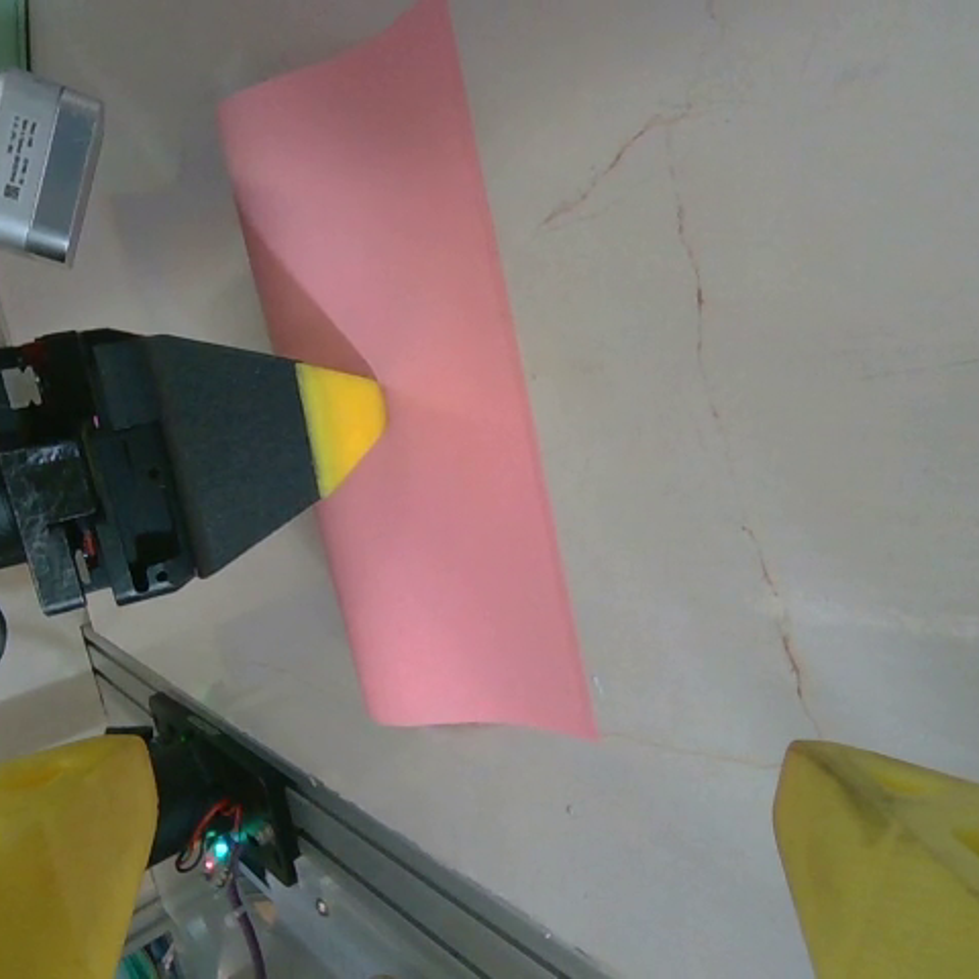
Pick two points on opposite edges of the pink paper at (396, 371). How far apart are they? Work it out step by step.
Physical span ≈ 20.6 cm
Endpoints: (332, 61), (468, 720)
Span in the image = √((468 - 332)² + (720 - 61)²) = 673 px
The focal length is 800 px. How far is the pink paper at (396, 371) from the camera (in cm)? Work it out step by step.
Depth = focal length · physical span / span in the image = 800 · 20.6 / 673 = 24.5 cm
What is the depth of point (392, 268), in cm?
23.3
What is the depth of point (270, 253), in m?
0.287
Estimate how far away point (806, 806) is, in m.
0.087
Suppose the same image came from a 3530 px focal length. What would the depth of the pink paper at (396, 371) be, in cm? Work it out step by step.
Depth = focal length · physical span / span in the image = 3530 · 20.6 / 673 = 108.1 cm
